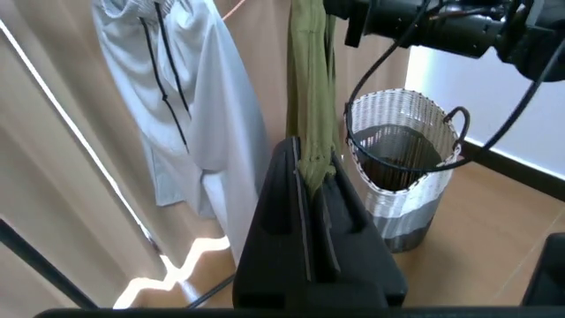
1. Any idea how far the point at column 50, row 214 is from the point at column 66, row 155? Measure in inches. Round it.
6
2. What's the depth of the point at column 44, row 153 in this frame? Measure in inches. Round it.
24
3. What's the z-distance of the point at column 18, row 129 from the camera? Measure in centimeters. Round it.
56
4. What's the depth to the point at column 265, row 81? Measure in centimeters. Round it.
85
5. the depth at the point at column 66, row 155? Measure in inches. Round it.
25
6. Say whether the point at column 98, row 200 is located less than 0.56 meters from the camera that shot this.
No
